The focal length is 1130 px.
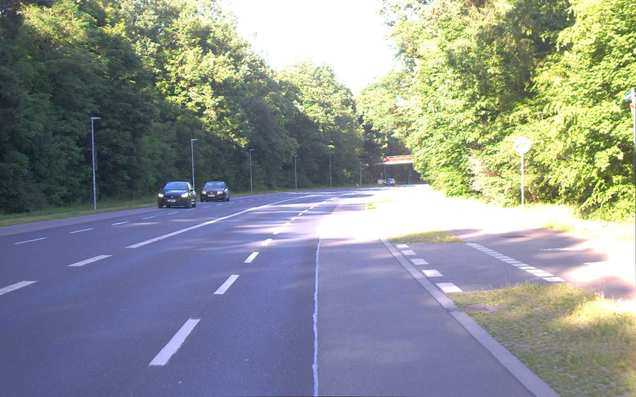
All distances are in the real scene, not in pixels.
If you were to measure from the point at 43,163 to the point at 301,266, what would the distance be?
4427 centimetres

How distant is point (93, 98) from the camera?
6933cm

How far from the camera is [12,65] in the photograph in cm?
5091

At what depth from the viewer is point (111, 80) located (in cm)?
7393

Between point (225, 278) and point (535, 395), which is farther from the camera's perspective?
point (225, 278)

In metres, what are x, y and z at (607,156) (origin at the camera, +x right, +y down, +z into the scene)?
(8.11, -1.06, 31.53)

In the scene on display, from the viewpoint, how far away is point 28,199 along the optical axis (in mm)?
57245

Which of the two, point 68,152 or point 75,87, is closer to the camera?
point 68,152

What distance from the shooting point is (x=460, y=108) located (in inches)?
2118

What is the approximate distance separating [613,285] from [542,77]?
34705 millimetres

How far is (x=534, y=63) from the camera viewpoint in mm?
49732

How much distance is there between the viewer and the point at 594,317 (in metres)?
12.2

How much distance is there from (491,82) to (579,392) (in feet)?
144

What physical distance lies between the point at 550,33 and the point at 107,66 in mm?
29434

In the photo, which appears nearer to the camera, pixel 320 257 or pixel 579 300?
pixel 579 300

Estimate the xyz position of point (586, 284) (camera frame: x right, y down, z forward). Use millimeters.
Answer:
(3908, 1288, 16410)

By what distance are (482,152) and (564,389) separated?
50.1 m

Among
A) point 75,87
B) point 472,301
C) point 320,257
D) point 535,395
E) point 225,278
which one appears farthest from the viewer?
point 75,87

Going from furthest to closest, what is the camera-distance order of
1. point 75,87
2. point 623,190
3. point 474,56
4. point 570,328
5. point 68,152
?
point 75,87 → point 68,152 → point 474,56 → point 623,190 → point 570,328

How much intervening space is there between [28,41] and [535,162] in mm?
29418

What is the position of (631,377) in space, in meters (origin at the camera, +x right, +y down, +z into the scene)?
(2.45, 1.42, 8.83)

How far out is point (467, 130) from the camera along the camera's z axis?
5547cm

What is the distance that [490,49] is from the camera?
5138cm
